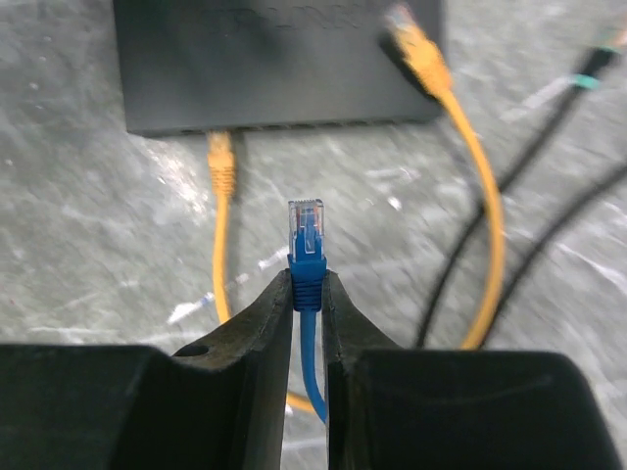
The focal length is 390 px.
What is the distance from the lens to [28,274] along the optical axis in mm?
221

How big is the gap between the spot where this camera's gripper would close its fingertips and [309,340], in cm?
2.5

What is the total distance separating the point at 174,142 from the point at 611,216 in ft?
0.846

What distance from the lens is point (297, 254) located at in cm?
13.6

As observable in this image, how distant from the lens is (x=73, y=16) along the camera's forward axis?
7.99 inches

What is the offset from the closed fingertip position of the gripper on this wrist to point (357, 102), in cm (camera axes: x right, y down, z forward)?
(2.3, -8.3, 4.0)

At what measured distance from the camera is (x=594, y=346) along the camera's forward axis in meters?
0.238

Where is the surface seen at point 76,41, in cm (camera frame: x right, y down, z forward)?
(-13.1, -10.3, 20.5)

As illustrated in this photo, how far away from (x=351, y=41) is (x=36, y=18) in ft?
0.550

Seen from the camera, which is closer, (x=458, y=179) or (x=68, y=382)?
(x=68, y=382)

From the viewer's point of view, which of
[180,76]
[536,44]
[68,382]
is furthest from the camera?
[536,44]

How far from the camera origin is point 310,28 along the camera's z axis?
184mm

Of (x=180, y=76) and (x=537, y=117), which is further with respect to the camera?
(x=537, y=117)

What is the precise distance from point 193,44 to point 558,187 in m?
0.214

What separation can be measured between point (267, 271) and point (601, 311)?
20.6cm

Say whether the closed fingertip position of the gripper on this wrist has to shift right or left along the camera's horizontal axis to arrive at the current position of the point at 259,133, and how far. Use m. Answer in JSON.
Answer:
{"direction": "left", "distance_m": 0.029}

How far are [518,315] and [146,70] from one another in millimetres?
247

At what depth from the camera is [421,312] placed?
23.1 centimetres

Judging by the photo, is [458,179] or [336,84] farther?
[458,179]

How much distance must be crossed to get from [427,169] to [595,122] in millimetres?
100

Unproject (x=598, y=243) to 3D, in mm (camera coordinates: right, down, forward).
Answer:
(167, 6, 229)

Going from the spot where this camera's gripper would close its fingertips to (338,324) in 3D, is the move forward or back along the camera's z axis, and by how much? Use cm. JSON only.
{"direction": "back", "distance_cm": 5.7}

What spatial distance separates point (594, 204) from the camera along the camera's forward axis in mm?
226

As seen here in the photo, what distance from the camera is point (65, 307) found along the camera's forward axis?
0.737 feet

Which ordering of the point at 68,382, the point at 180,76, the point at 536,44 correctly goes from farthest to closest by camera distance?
1. the point at 536,44
2. the point at 180,76
3. the point at 68,382

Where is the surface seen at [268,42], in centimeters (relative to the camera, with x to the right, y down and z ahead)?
(-2.5, -9.1, 18.4)

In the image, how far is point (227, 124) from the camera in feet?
0.618
